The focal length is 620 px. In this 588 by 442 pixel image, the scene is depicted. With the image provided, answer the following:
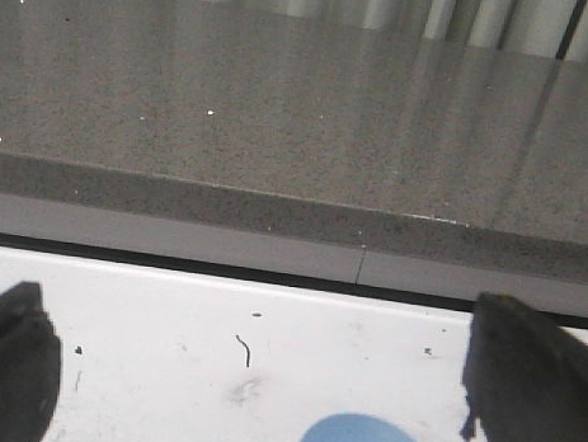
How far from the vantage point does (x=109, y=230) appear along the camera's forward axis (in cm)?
54.8

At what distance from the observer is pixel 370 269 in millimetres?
566

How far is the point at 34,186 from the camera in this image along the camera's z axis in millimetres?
524

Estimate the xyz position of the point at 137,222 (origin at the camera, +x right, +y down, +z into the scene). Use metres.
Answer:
(-0.137, 0.002, 0.542)

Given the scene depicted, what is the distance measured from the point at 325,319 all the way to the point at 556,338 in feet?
1.522

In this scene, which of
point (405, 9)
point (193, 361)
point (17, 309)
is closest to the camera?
point (17, 309)

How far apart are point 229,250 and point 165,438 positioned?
0.604 feet

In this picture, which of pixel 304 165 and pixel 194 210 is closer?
pixel 194 210

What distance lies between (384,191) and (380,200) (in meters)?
0.018

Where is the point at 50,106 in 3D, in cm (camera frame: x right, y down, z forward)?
(-23.8, -11.2, 59.6)

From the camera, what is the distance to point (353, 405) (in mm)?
471

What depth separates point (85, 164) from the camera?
20.20 inches

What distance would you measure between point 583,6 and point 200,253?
0.848 m

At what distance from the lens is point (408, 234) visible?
540 mm

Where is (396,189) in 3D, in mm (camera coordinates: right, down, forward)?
(93, -28, 567)

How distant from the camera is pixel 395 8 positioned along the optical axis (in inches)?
41.87

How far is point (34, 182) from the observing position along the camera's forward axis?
52.1 centimetres

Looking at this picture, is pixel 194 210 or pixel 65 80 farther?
pixel 65 80

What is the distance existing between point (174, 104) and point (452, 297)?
339 millimetres

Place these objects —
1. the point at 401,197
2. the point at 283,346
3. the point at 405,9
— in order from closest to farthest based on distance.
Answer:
the point at 283,346 < the point at 401,197 < the point at 405,9

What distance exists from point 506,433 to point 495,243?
46.7 cm

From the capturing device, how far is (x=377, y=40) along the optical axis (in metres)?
1.010

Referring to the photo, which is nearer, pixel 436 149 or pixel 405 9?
pixel 436 149
